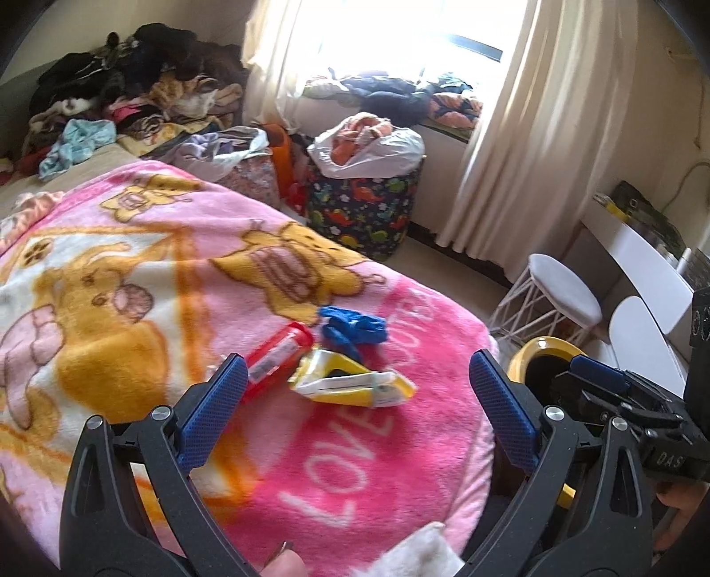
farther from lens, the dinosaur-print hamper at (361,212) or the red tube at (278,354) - The dinosaur-print hamper
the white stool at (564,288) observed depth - 69 cm
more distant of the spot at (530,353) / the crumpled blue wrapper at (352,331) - The spot at (530,353)
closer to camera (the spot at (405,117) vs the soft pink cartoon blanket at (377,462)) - The soft pink cartoon blanket at (377,462)
